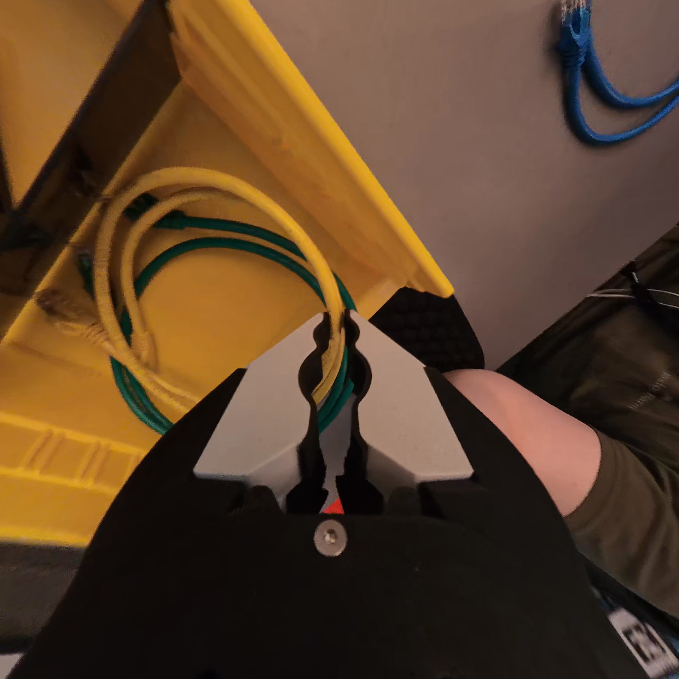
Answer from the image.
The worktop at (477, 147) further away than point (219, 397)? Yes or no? yes
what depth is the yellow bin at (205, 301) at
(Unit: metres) about 0.196m
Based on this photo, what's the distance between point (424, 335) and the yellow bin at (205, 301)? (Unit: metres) about 0.180m
